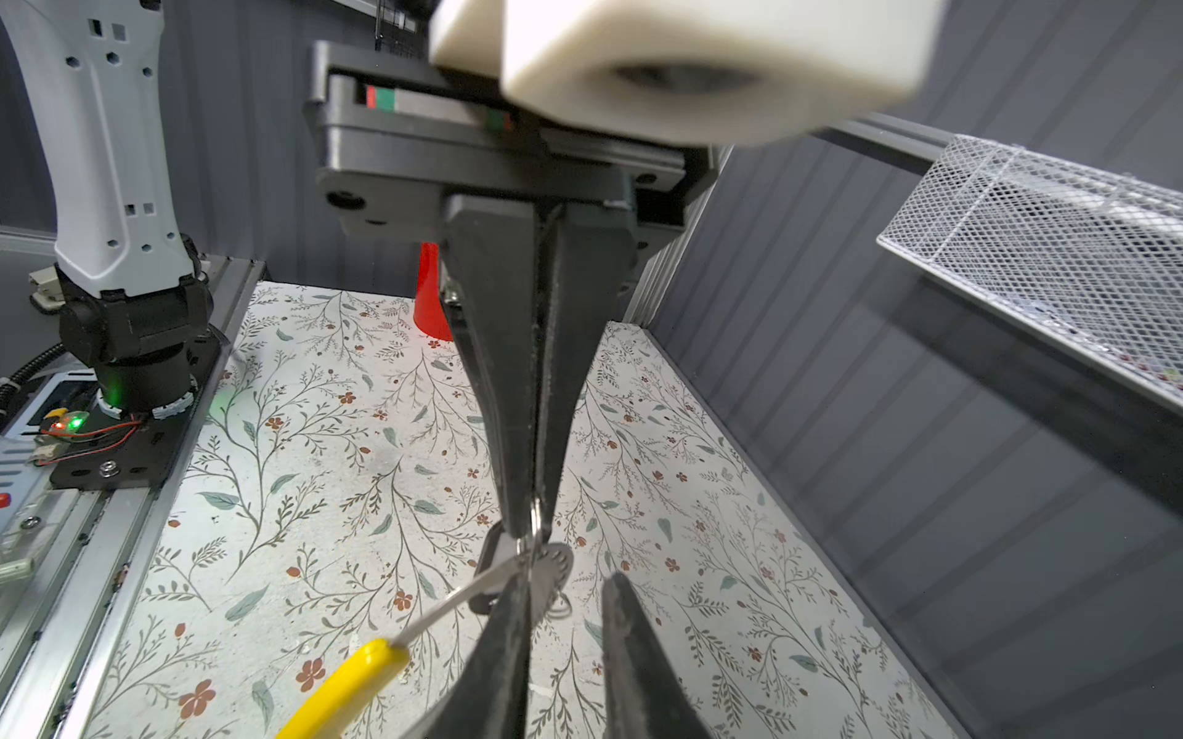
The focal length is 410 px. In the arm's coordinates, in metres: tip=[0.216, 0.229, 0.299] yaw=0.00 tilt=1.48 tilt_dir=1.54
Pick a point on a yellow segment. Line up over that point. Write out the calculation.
Yellow segment: at (379, 660)
Spot straight below the gripper: (565, 596)
Error right in the picture ~ -0.036 m
Error up in the picture ~ -0.004 m
Picture right, in the arm's axes = (cos(yaw), sin(yaw)) = (cos(0.00), sin(0.00)) = (1.000, 0.000)
Picture up, in the arm's axes = (-sin(yaw), cos(yaw)) = (0.000, 1.000)
Move = error right * picture right + error up * picture up = -0.036 * (1.000, 0.000) + (-0.004) * (0.000, 1.000) = (-0.036, -0.004) m
New position = tip + move = (0.216, 0.229) + (-0.036, -0.004) = (0.180, 0.225) m
Length of the move = sqrt((-0.036)**2 + (-0.004)**2) = 0.036 m
Lined up before the move (within 0.02 m)? 0.036 >= 0.02, so no
